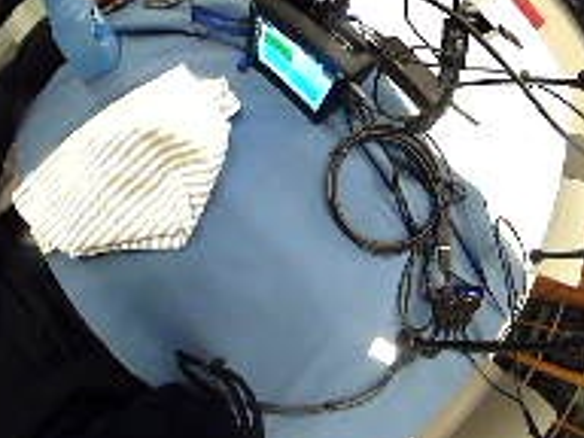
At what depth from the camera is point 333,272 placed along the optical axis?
256 millimetres

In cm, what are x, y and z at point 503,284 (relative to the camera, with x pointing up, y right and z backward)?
(-10.4, 37.3, -29.2)

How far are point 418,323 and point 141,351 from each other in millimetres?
365

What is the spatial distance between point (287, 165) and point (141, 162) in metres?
0.160

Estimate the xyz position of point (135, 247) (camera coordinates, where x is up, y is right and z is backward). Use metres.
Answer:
(-0.027, -0.175, -0.227)

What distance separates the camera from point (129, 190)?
220 millimetres

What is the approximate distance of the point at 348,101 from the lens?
270 mm

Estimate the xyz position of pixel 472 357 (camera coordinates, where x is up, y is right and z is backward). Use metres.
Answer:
(-0.238, 0.321, -0.283)

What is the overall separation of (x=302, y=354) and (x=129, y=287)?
221 millimetres

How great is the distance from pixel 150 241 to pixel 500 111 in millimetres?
596

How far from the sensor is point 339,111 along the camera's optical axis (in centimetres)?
27.3

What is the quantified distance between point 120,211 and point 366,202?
0.279 metres

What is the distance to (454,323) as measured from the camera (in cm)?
25.8

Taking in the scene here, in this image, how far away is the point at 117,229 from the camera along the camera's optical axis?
0.215 meters

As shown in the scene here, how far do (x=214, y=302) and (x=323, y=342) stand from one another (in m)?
0.136

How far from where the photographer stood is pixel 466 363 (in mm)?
272

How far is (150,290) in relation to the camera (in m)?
0.233

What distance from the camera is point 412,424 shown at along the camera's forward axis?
25.5 centimetres
